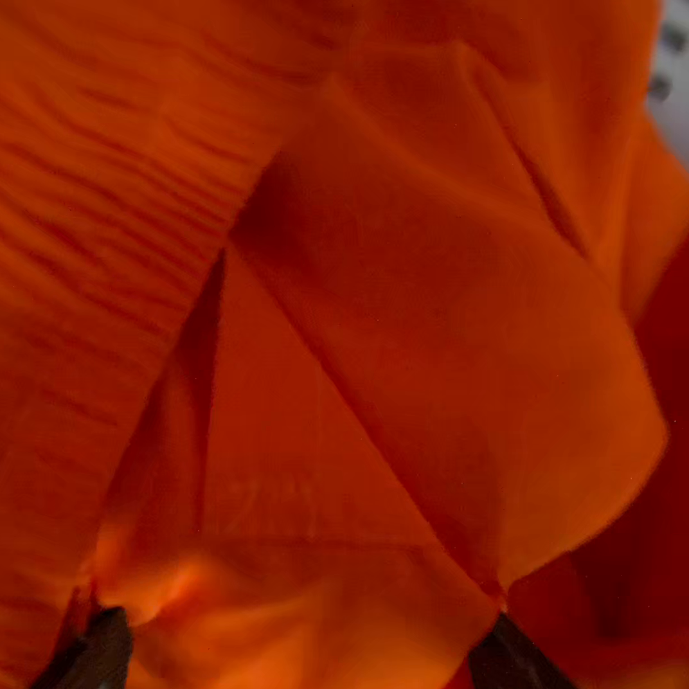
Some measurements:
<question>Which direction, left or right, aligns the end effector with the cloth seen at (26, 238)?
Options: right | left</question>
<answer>left</answer>
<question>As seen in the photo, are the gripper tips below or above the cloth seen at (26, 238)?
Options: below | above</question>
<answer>below</answer>
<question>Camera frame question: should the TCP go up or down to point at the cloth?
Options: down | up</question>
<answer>up</answer>
